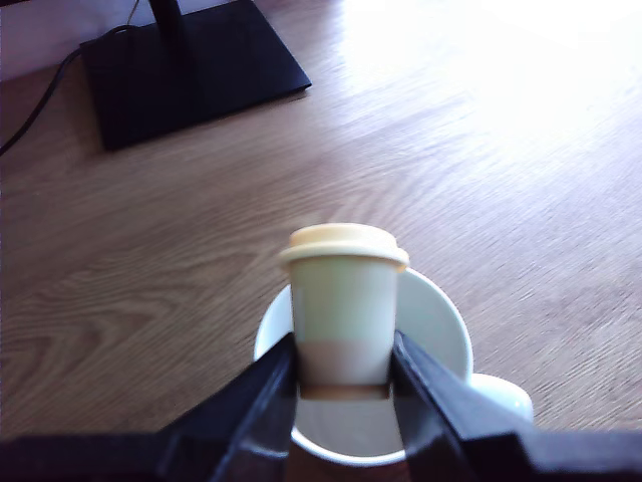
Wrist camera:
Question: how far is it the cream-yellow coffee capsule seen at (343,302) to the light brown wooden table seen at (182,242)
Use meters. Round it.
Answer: Close to 0.23 m.

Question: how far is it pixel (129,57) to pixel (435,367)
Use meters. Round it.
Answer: Close to 0.47 m.

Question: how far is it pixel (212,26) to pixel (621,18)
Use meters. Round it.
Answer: Close to 0.42 m.

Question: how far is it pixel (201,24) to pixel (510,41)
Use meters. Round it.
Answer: Close to 0.32 m.

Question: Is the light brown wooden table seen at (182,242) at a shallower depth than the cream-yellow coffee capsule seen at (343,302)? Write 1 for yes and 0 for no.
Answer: 0

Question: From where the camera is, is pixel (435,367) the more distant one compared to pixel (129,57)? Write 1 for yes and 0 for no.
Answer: 0

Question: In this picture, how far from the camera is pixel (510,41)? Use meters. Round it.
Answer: Roughly 0.44 m.

